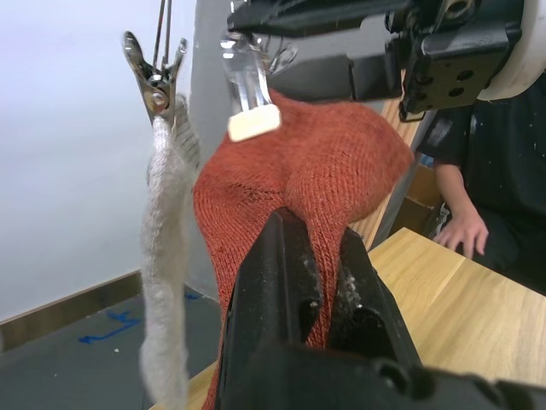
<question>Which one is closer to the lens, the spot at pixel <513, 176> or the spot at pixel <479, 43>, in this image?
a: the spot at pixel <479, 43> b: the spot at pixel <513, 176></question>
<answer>a</answer>
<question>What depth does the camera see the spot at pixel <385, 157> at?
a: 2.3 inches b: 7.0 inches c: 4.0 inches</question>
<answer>c</answer>
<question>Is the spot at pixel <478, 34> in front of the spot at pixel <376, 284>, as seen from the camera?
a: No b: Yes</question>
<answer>a</answer>
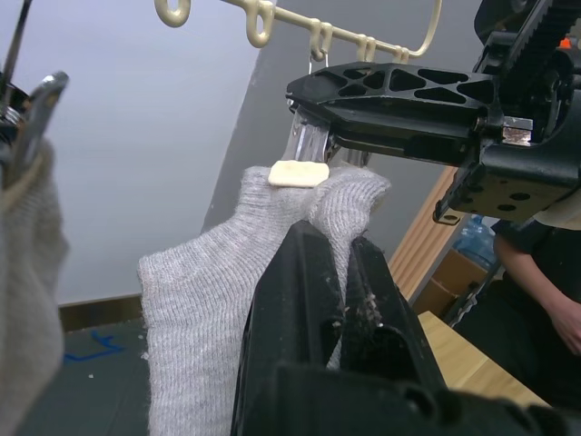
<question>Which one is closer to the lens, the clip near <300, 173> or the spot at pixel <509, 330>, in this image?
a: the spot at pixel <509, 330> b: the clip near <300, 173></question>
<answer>b</answer>
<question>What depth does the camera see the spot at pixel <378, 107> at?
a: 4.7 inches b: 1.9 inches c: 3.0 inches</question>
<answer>a</answer>
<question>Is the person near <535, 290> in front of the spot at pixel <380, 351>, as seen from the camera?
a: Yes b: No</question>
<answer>b</answer>
